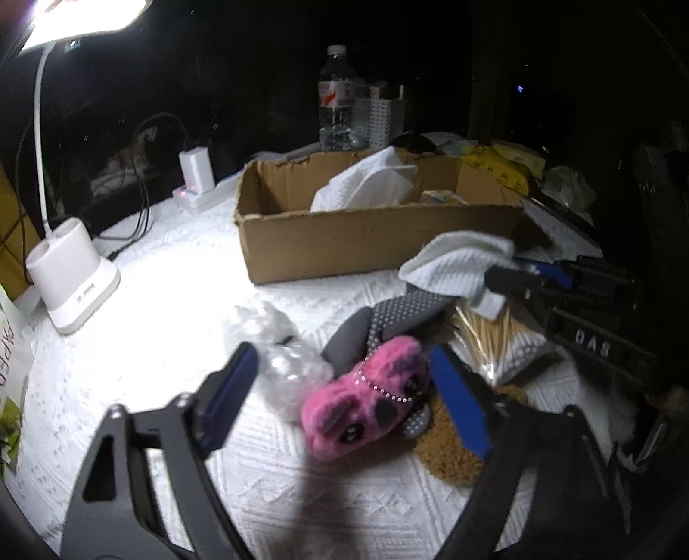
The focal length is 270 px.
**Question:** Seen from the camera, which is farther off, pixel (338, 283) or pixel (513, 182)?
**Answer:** pixel (513, 182)

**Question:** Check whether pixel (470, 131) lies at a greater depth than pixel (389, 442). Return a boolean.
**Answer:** true

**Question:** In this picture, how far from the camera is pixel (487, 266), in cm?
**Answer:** 16.3 centimetres

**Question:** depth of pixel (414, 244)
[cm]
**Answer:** 21.0 centimetres

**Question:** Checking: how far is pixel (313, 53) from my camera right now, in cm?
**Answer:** 41.9 centimetres

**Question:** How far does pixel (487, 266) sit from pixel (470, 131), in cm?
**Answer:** 84.5 centimetres

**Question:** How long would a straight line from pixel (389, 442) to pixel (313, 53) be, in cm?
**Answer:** 65.6 centimetres

